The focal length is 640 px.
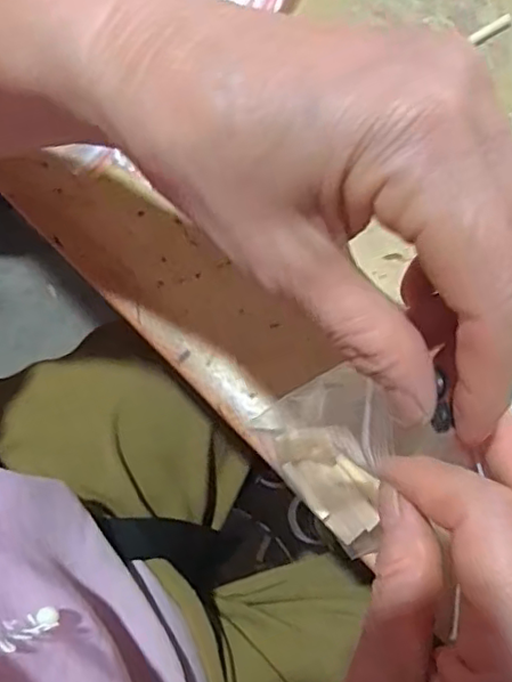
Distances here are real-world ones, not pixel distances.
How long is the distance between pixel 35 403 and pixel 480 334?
1.220 ft

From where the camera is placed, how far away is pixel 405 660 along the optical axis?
0.531ft

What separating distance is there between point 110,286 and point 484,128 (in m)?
0.229

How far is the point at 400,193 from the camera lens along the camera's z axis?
13.5cm

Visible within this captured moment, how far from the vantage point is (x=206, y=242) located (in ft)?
1.108

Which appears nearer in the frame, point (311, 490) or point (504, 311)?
point (504, 311)

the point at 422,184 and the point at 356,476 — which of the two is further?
the point at 356,476

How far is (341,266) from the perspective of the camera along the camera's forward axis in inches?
6.29

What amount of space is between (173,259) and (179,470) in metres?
0.170

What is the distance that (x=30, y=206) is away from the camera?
35.2 cm

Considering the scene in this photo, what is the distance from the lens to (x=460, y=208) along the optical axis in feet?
0.435

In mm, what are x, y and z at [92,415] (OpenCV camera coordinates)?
(-109, 54, 447)

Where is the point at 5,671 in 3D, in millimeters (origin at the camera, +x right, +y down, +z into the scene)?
(-91, 122, 235)

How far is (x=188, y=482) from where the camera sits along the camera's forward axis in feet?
1.464

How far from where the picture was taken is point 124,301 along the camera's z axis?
1.093 feet

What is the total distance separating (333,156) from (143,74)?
2.00 inches

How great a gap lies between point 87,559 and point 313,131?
30.0cm

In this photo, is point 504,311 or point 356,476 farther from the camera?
point 356,476

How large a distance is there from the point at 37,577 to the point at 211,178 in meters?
0.238

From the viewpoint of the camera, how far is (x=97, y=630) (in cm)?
31.4

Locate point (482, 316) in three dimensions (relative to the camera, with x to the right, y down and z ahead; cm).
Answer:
(5.1, -0.5, 14.1)
